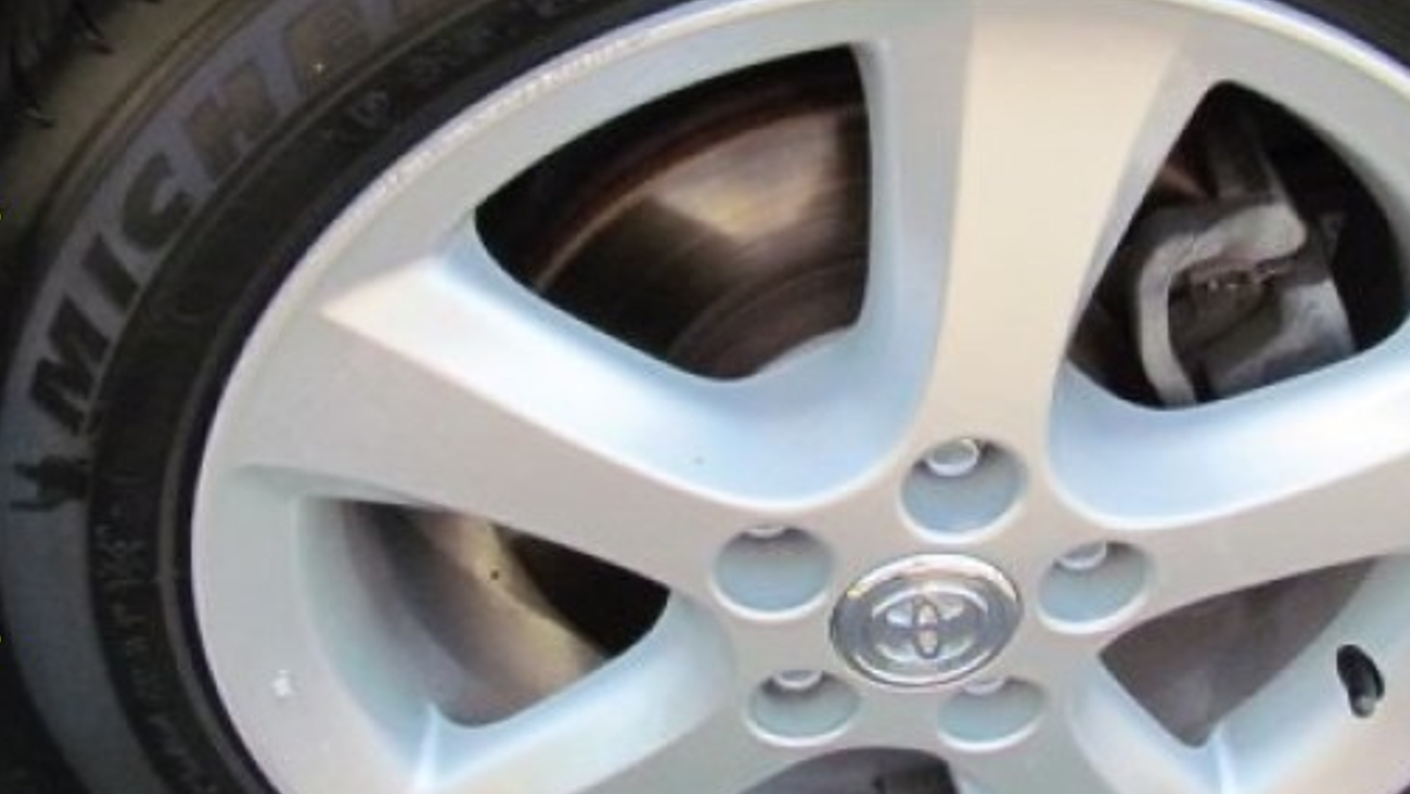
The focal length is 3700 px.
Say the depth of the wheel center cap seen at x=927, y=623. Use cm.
126.6 centimetres

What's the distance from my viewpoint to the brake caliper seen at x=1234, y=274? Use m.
1.304 metres

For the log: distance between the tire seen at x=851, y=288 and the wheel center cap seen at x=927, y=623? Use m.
0.120 metres

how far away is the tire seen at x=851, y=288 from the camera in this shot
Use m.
1.289 metres

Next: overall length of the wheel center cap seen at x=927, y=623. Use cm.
6.5 centimetres

